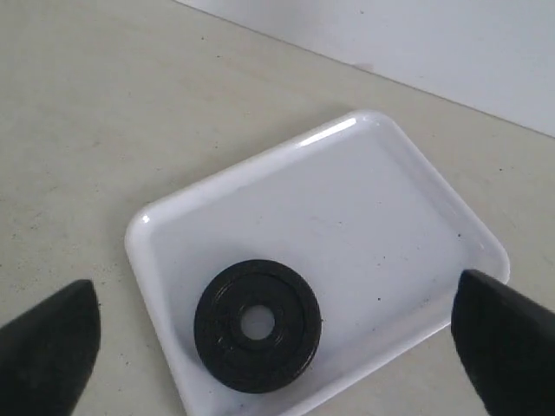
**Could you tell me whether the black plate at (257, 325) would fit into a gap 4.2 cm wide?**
No.

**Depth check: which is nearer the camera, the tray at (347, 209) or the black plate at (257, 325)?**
The black plate.

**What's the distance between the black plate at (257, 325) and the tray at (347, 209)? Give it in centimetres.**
12.9 cm.

